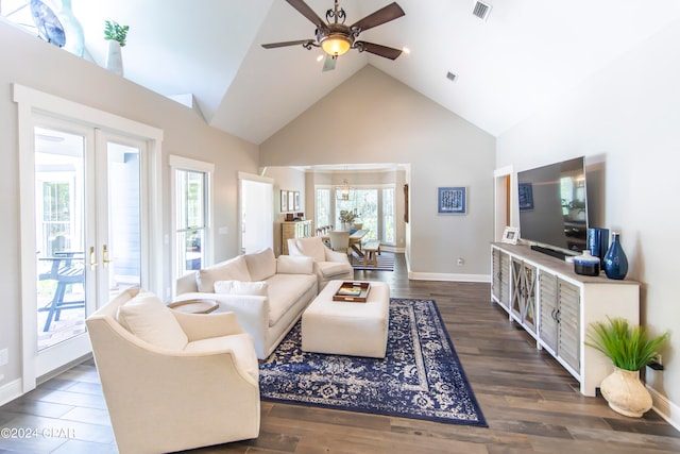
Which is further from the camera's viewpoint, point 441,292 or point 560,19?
point 441,292

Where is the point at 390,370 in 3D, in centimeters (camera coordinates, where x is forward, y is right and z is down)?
(278, 44, 124)

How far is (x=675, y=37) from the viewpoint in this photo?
202 cm

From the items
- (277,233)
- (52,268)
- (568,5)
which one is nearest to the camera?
(568,5)

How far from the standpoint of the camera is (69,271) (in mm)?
2965

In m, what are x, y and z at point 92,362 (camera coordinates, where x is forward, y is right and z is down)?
(3.02, -2.33, 1.27)

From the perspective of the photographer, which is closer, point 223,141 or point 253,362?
point 253,362

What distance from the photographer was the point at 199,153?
467 centimetres

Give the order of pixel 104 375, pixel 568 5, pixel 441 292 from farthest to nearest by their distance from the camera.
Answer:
pixel 441 292
pixel 568 5
pixel 104 375

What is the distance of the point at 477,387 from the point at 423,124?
476 centimetres

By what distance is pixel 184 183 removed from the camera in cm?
450

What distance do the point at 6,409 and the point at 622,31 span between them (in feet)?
16.8

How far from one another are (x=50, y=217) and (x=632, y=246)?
477 cm

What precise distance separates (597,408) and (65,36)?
5.20 m

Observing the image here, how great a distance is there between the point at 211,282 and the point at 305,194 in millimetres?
7505

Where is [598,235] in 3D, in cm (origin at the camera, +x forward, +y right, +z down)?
(267, 215, 7)

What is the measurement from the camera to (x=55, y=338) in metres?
2.81

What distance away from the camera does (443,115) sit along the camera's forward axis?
19.5ft

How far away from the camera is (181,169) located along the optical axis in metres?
4.36

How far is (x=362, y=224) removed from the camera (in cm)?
1073

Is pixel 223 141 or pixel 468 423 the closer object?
pixel 468 423

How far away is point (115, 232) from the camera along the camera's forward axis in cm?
342

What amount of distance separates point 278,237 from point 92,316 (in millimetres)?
6445
